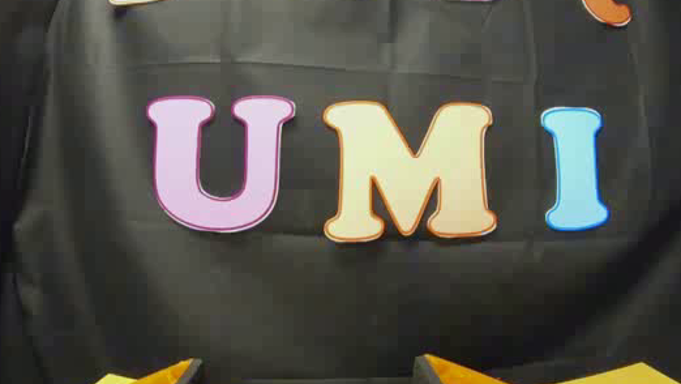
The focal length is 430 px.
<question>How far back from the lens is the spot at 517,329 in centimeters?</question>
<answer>About 84.0 cm.</answer>
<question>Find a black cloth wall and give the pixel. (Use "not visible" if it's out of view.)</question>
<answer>367,302</answer>
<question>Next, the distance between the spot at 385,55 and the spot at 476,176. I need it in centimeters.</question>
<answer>About 34.4 cm.</answer>
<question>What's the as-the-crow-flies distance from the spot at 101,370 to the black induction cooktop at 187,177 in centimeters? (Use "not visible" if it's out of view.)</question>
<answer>not visible</answer>
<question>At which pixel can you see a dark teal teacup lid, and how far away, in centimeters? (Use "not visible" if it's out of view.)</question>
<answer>not visible</answer>
